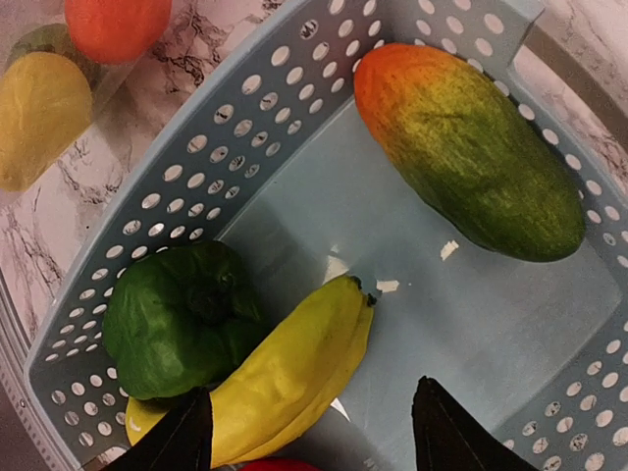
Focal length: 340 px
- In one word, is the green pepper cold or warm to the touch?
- Unknown
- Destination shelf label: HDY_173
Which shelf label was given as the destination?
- HDY_173
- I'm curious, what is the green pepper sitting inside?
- A grey plastic basket
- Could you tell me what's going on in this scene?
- A grey basket with perforated sides holds what look like several pieces of produce, and the dark fingers of a gripper reach in from the bottom edge. The basket rests on a marble-patterned surface, with more colourful round items beside it in the top left corner.
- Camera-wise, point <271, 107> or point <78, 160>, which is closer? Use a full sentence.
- Between point <271, 107> and point <78, 160>, the lens is nearest to point <271, 107>.
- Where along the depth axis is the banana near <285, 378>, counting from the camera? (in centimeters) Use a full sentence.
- From the viewpoint of this photo, the banana near <285, 378> is 12 centimetres away.
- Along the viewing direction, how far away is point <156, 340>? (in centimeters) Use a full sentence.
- The distance between the lens and point <156, 340> is 12 centimetres.
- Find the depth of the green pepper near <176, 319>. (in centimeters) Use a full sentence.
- The distance from the camera to the green pepper near <176, 319> is 13 centimetres.
